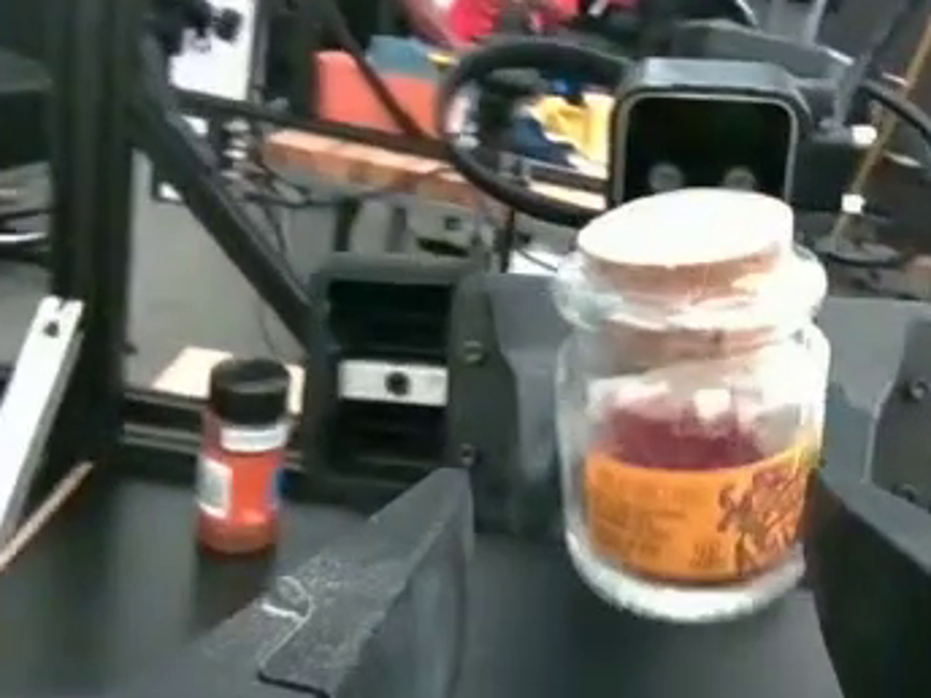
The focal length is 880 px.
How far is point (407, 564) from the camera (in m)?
0.078
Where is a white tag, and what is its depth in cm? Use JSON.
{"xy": [215, 474], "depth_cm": 47.9}
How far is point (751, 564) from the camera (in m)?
0.124
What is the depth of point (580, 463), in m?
0.128
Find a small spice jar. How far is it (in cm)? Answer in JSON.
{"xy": [244, 426], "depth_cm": 46.6}
